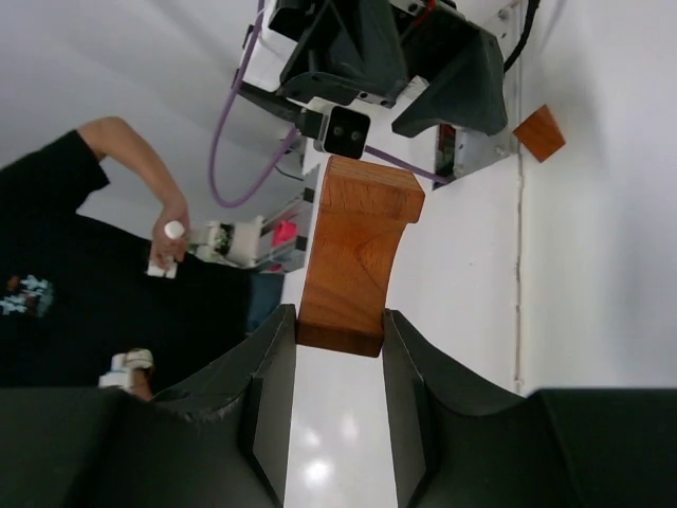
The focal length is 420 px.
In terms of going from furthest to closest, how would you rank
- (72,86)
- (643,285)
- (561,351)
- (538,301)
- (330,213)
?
(72,86) → (538,301) → (561,351) → (643,285) → (330,213)

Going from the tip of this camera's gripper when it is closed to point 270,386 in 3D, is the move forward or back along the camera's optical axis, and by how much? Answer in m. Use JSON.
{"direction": "back", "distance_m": 0.058}

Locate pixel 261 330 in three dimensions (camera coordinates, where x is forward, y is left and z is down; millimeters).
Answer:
(117, 24, 20)

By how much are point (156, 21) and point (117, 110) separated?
0.438m

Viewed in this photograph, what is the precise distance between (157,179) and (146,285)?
0.982 feet

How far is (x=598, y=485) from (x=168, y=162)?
1.745 m

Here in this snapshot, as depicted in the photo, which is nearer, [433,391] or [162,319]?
[433,391]

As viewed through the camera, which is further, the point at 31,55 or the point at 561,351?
the point at 31,55

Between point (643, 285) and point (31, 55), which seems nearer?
point (643, 285)

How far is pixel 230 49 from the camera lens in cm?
106.6

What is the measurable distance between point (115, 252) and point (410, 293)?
2.922ft

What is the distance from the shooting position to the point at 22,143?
155.1 centimetres

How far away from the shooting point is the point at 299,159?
4.566ft

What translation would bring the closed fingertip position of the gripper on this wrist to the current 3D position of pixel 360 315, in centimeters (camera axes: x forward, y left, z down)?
(-0.5, -0.8, -0.2)

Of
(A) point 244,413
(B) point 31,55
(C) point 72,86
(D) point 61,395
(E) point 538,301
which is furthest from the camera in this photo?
(C) point 72,86

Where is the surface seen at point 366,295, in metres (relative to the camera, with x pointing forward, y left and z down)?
(0.143, -0.007, 0.013)

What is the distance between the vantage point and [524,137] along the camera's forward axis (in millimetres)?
402

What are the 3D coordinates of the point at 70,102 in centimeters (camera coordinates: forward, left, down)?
(131.5, 88.2, -50.1)

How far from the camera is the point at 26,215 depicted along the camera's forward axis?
3.331ft

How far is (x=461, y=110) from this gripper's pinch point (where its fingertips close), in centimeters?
19.3

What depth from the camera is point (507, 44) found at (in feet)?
1.554

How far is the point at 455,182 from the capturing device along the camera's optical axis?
499 millimetres

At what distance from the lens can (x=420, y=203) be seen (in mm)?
131

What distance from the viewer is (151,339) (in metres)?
1.099

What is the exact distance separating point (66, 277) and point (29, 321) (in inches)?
5.17

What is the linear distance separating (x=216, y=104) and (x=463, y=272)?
108.4 cm

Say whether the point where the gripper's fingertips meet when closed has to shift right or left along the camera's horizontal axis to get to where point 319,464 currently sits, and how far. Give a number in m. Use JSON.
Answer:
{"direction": "left", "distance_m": 0.037}
